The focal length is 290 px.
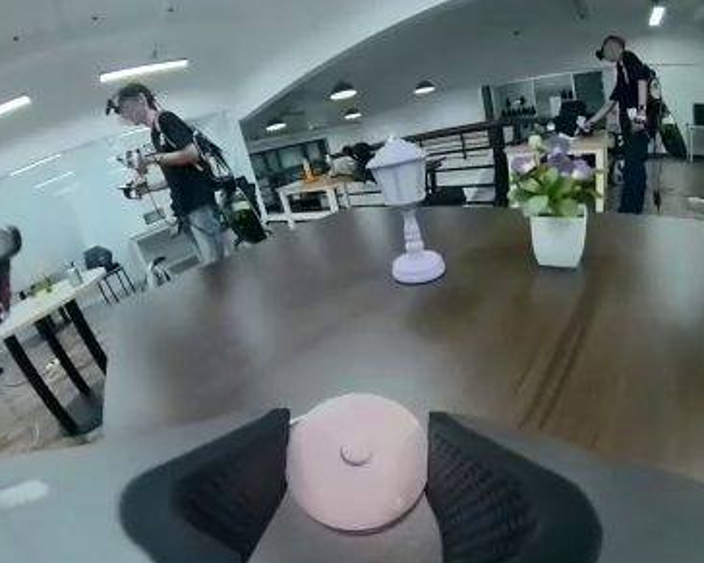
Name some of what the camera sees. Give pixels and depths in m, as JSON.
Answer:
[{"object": "tape measure", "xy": [356, 459], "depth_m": 0.088}]

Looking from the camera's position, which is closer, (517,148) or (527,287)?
(527,287)

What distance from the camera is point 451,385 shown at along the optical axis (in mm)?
226

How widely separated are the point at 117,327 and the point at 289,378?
1.592ft

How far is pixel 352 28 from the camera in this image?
2.633 metres

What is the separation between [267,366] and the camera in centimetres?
30.8

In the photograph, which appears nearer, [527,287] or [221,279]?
[527,287]

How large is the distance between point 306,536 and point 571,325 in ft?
0.926

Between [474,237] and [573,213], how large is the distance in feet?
0.739

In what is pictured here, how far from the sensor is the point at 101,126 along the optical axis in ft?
10.790

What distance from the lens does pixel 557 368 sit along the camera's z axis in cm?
20.6

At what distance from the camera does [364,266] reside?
20.15 inches

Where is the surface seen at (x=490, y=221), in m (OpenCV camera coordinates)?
(0.293, -0.126, 0.572)

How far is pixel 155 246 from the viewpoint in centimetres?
393.3

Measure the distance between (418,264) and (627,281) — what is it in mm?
273

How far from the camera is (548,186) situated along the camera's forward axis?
290 mm

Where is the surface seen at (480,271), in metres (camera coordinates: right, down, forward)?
(0.181, -0.013, 0.388)

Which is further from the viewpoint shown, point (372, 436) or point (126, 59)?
point (126, 59)
